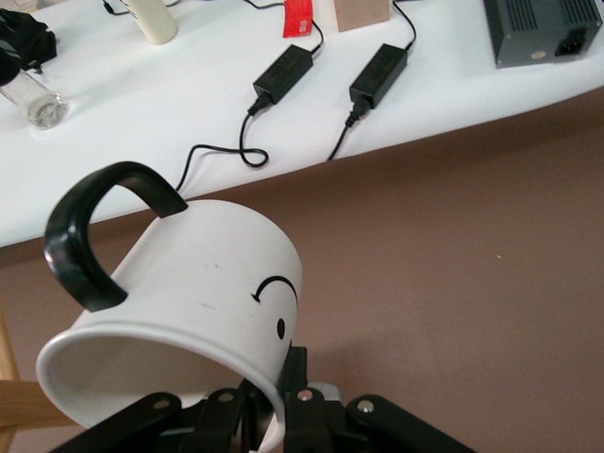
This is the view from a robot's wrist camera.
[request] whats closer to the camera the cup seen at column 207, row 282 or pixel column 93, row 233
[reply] cup seen at column 207, row 282
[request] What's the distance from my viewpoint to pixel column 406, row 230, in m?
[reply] 0.469
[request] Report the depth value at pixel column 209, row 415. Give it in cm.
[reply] 10.3
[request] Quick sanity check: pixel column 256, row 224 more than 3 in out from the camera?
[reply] yep
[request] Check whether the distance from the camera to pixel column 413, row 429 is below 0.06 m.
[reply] nope
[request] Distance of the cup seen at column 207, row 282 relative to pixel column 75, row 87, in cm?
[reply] 83.2
